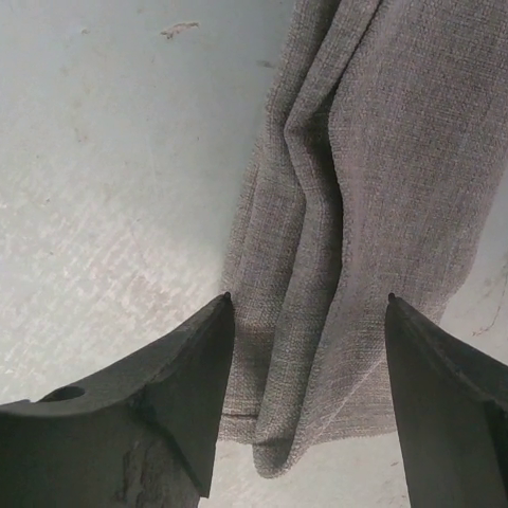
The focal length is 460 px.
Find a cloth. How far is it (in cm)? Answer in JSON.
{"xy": [403, 82], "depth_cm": 13.9}
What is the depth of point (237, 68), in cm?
14.4
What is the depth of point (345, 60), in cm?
13.5
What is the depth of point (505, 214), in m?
0.182
